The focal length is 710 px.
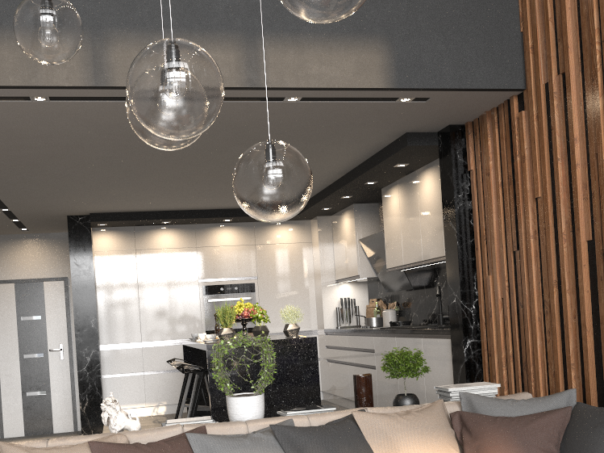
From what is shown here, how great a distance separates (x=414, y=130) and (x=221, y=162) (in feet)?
5.33

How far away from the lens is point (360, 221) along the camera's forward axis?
26.4 feet

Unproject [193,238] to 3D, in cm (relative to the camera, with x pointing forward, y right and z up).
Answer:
(870, -133, -15)

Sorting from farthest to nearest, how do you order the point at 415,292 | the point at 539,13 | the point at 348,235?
1. the point at 348,235
2. the point at 415,292
3. the point at 539,13

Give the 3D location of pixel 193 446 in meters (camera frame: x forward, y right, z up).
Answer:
(3.17, -0.51, -1.02)

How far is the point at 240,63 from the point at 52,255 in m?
6.04

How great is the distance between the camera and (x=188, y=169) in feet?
20.2

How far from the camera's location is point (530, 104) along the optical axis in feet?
14.9

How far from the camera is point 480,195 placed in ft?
16.9

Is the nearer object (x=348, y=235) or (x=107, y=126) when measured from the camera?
(x=107, y=126)

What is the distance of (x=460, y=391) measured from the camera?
4055 millimetres

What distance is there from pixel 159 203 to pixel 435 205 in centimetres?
313

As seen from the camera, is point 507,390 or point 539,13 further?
point 507,390

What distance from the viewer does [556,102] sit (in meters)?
4.30

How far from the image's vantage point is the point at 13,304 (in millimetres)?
9029

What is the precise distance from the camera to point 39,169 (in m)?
5.73

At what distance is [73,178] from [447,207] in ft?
10.5

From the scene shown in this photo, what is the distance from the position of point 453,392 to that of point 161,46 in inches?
117

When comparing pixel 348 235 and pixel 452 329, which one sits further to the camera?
pixel 348 235

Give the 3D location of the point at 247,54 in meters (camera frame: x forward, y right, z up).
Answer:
(4.19, -0.32, 0.97)

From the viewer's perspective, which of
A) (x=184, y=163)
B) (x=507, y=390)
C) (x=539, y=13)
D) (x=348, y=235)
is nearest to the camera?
(x=539, y=13)

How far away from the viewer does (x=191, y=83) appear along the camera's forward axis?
66.2 inches

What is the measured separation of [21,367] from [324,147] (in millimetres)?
5568
